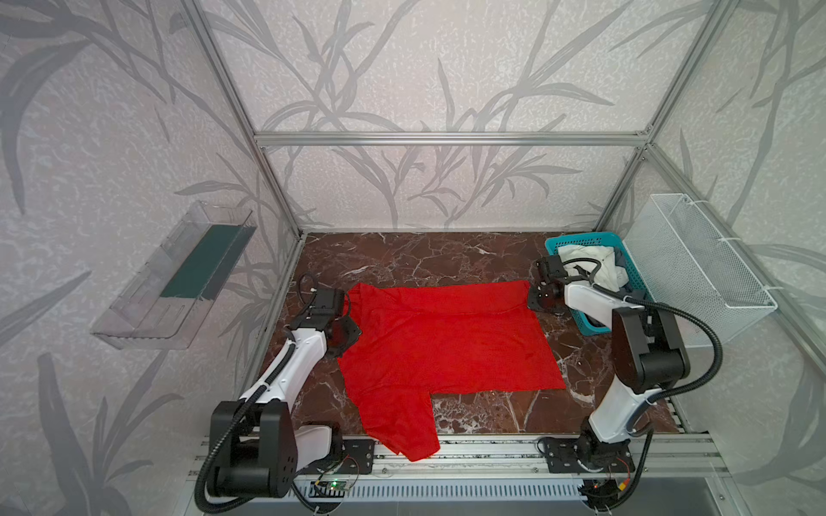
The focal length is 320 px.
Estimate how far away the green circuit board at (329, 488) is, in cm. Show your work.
Actual size: about 9.0 cm
Edge pixels: (309, 488), (349, 488)
Apparent size = 349 - 309 = 40 px
Distance from the camera = focal length * actual size / apparent size = 320 * 9.0 / 40 = 72.0 cm
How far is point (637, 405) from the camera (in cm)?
55.3
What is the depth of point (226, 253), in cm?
68.0
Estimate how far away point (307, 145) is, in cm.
101.2
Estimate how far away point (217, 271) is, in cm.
64.7
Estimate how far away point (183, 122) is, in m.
0.73
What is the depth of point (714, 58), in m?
0.77
